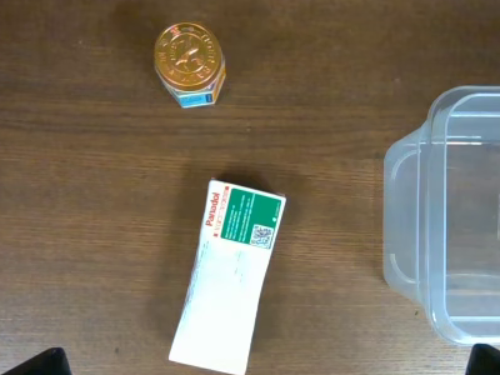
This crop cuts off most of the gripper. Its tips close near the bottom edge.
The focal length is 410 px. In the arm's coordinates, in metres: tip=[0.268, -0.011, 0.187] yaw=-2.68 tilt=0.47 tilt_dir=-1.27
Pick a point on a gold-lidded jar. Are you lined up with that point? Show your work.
Gold-lidded jar: at (189, 56)
Spot straight below the gripper: (250, 278)
Gap right in the picture ≈ -0.038 m
Gap up in the picture ≈ 0.134 m
Picture right, in the arm's axes = (cos(yaw), sin(yaw)) = (cos(-2.68), sin(-2.68)) = (-0.895, -0.445)
Picture up, in the arm's axes = (-sin(yaw), cos(yaw)) = (0.445, -0.895)
Move = gap right × picture right + gap up × picture up = -0.038 × (-0.895, -0.445) + 0.134 × (0.445, -0.895) = (0.094, -0.103) m
New position = tip + move = (0.268, -0.011) + (0.094, -0.103) = (0.362, -0.114) m
Length of the move = √(0.094² + (-0.103)²) = 0.139 m
Lined up (within 0.02 m)? 0.139 ≥ 0.02, so no
